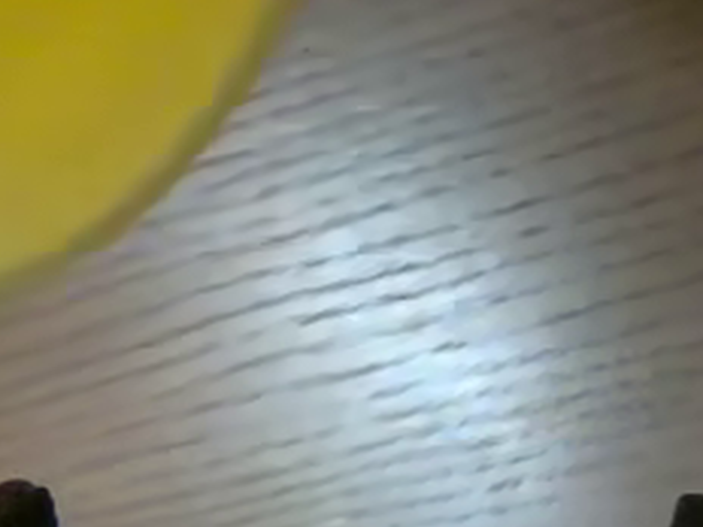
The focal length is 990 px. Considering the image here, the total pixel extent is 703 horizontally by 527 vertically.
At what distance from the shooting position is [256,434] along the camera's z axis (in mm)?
173

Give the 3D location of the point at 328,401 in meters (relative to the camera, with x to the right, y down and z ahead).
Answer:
(-0.004, 0.023, 0.168)

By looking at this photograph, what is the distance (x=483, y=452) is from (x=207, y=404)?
48 mm

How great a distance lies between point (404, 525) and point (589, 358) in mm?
48

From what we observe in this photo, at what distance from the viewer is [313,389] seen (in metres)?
0.167

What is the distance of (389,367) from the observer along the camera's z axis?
0.164 meters

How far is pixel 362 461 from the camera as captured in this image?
0.174 meters

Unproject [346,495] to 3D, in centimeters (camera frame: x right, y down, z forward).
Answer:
(-0.1, 4.1, 17.8)

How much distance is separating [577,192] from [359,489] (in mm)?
68

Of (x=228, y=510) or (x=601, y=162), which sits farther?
(x=228, y=510)

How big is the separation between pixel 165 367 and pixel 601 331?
7.2 centimetres

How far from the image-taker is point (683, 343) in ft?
0.514

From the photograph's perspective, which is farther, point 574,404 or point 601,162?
point 574,404

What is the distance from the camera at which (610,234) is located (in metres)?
0.148

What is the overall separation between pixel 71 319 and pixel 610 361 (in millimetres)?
89

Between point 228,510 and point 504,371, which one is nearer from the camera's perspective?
point 504,371

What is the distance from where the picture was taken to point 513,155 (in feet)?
0.472

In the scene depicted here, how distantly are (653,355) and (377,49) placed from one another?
6.7cm

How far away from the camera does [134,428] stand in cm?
17.5

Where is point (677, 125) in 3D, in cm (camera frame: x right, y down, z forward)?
(4.6, -2.0, 13.9)

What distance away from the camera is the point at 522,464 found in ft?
0.562
